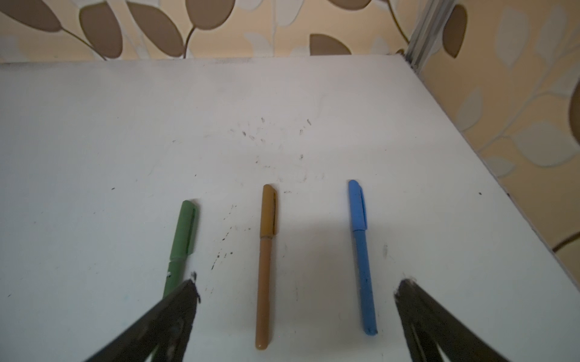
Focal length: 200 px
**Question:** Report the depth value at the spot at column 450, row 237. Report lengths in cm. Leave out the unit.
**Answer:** 21.5

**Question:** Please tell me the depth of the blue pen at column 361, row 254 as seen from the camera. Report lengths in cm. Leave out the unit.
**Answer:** 19.4

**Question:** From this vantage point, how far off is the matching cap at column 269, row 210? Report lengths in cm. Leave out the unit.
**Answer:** 21.8

